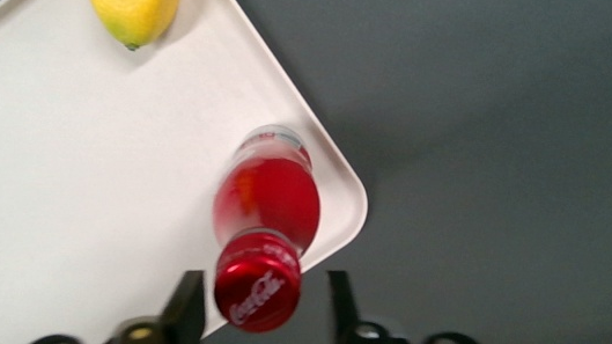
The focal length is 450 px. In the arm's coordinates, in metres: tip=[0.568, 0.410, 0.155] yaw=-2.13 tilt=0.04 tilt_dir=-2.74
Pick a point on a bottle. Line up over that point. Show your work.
Bottle: at (265, 203)
Spot straight below the gripper: (259, 294)
Gap right in the picture ≈ 0.003 m
Gap up in the picture ≈ 0.024 m
Picture right, in the arm's axes = (cos(yaw), sin(yaw)) = (cos(-2.13), sin(-2.13)) = (-0.531, -0.848)
Picture up, in the arm's axes = (-sin(yaw), cos(yaw)) = (0.848, -0.531)
Move = gap right × picture right + gap up × picture up = 0.003 × (-0.531, -0.848) + 0.024 × (0.848, -0.531) = (0.019, -0.015) m
New position = tip + move = (0.568, 0.410) + (0.019, -0.015) = (0.587, 0.395) m
Length of the move = √(0.019² + (-0.015)²) = 0.024 m
Lined up before moving (within 0.02 m)? 0.024 ≥ 0.02, so no
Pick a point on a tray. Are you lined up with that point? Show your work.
Tray: at (69, 152)
Spot straight below the gripper: (259, 294)
Gap right in the picture ≈ -0.137 m
Gap up in the picture ≈ 0.025 m
Picture right, in the arm's axes = (cos(yaw), sin(yaw)) = (cos(-2.13), sin(-2.13)) = (-0.531, -0.848)
Picture up, in the arm's axes = (-sin(yaw), cos(yaw)) = (0.848, -0.531)
Move = gap right × picture right + gap up × picture up = -0.137 × (-0.531, -0.848) + 0.025 × (0.848, -0.531) = (0.094, 0.103) m
New position = tip + move = (0.568, 0.410) + (0.094, 0.103) = (0.662, 0.513) m
Length of the move = √(0.094² + 0.103²) = 0.139 m
Lined up (within 0.02 m)? 0.139 ≥ 0.02, so no
